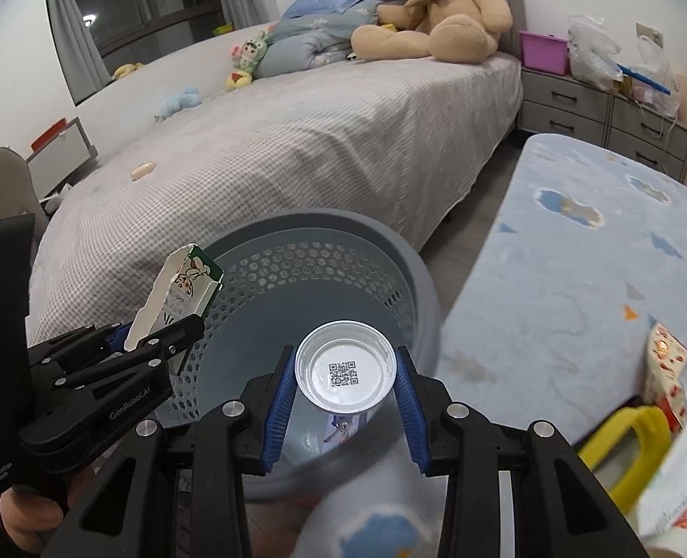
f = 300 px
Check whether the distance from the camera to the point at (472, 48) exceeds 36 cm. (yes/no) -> Yes
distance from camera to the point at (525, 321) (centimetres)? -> 18.2
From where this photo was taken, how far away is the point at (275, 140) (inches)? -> 14.8
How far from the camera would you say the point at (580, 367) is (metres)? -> 0.146
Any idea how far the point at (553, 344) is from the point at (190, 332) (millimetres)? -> 242
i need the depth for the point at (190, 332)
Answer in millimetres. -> 168
